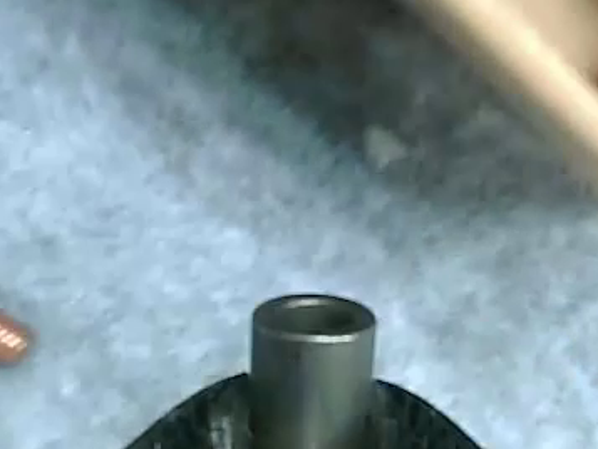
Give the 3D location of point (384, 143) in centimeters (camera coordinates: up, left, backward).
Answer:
(1.6, -1.7, -14.6)

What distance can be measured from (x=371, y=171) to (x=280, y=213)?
2.0 cm

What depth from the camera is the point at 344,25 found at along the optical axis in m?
0.140

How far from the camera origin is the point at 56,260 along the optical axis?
155 millimetres

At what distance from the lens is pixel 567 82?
0.298 ft

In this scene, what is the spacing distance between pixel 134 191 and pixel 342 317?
0.057 meters

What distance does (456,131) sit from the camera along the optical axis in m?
0.145

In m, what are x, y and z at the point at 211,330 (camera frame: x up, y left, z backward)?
(-0.022, 0.018, -0.158)

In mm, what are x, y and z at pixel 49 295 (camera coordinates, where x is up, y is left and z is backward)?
(-15, 50, -157)

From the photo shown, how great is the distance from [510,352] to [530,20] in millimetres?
68

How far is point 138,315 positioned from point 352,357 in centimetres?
6.6

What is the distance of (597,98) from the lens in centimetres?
9.2

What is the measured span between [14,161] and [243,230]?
4.5 cm

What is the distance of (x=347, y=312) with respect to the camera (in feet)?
0.373

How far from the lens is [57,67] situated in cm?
14.4

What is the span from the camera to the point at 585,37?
0.136 metres

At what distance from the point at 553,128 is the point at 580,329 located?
61 mm

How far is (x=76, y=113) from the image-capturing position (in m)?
0.146
